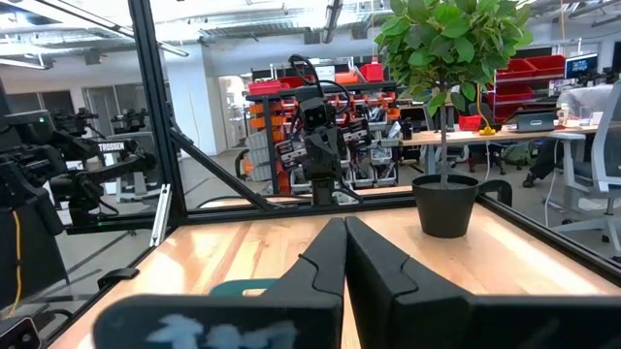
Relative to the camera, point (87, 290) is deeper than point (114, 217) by 121.3 centimeters.
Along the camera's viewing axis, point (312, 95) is 63.9 centimeters out.
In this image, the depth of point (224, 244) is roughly 62.7 centimeters.
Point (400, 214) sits 70.4 centimeters from the camera.
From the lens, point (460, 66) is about 45.3 centimeters away.
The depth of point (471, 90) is 46.9 centimeters.
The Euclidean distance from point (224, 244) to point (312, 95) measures 34.9 centimeters.
